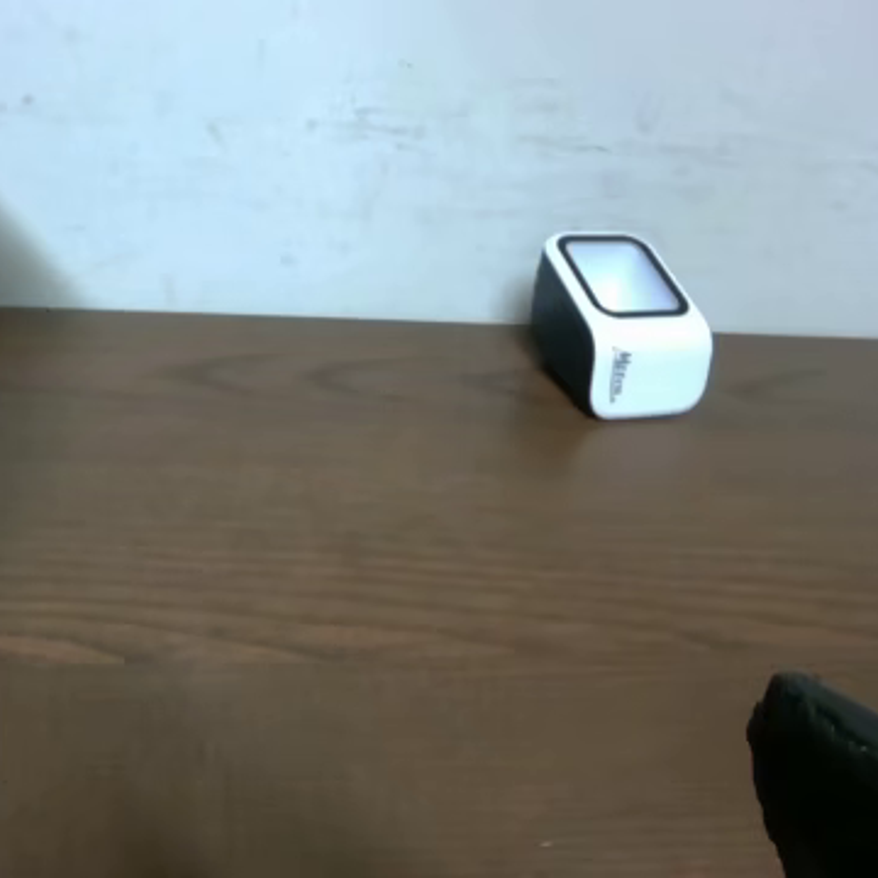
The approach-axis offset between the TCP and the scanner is 0.397 m.
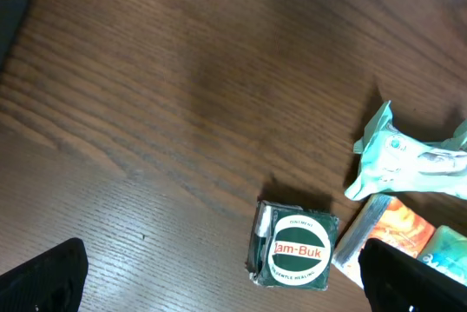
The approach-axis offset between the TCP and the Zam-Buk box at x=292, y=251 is 0.092 m.
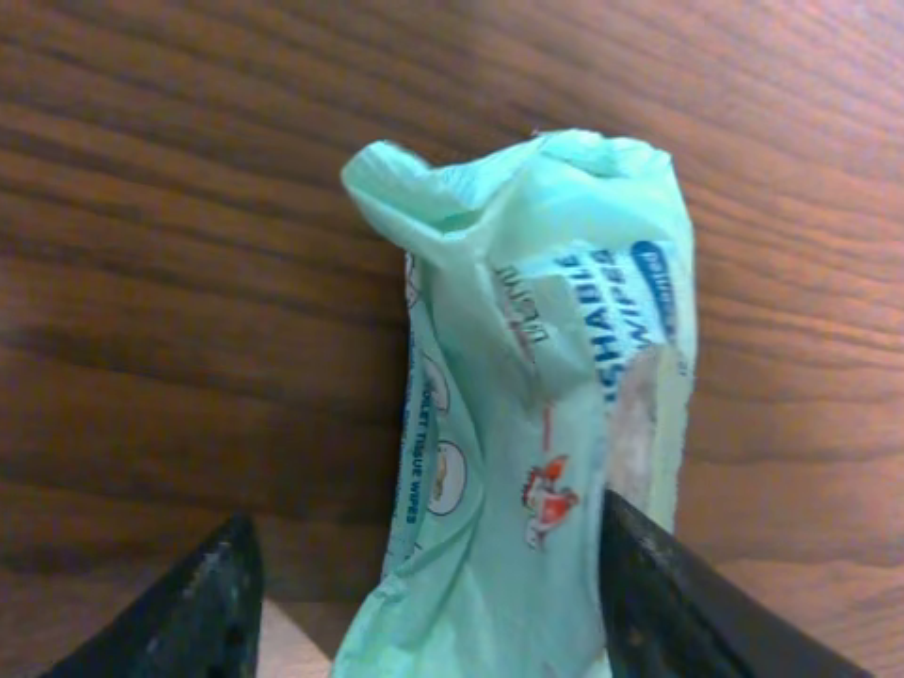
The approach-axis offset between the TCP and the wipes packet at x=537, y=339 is 0.005 m.
